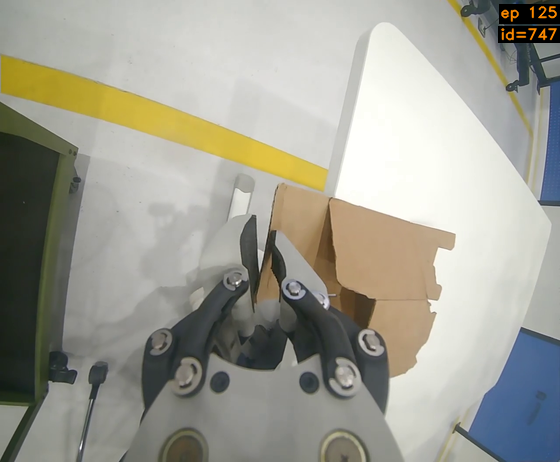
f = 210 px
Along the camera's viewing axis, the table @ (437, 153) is 0.211 m out.
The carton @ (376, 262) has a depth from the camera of 0.159 m.
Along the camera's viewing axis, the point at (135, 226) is 0.638 m out.
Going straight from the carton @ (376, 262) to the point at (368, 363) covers 0.109 m.
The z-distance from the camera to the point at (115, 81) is 0.569 m.
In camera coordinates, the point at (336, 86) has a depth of 0.891 m.
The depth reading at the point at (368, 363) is 0.065 m.
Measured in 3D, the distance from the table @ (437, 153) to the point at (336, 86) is 0.893 m.
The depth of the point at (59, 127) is 0.529 m.
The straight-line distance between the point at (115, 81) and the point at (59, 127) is 0.202 m.
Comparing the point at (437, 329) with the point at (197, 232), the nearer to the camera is the point at (437, 329).
